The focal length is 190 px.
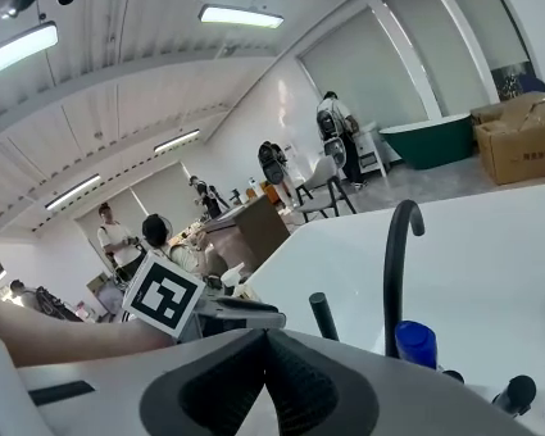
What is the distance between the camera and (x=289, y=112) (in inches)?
151.44

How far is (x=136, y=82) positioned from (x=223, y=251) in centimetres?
261.9

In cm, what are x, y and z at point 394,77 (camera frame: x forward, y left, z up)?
(246.9, -193.3, 225.3)

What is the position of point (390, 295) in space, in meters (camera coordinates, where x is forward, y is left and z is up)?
(0.199, -0.141, -0.089)

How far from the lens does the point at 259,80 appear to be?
382.0cm

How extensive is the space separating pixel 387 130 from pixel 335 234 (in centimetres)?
252.3

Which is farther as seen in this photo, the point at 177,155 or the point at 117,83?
the point at 177,155

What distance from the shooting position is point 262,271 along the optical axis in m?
0.955

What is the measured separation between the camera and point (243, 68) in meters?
3.319

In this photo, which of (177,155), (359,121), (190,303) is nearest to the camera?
(190,303)

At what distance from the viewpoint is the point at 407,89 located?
244.0cm

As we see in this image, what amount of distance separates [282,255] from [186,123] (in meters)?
4.166

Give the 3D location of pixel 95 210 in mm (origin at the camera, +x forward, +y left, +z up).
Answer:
(3870, 4490, 268)

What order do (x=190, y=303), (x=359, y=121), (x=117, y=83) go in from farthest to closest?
(x=359, y=121)
(x=117, y=83)
(x=190, y=303)

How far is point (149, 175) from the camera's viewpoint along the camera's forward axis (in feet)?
15.128

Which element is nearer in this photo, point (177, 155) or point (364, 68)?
point (364, 68)

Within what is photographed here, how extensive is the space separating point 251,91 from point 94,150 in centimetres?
350.0

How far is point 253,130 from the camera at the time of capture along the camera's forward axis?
4.652 metres

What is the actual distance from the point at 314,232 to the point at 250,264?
3.085 feet

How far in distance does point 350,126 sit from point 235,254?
2531 mm

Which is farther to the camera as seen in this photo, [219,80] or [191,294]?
[219,80]

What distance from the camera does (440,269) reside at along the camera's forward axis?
62.5cm

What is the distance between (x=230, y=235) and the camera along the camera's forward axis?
179.9cm
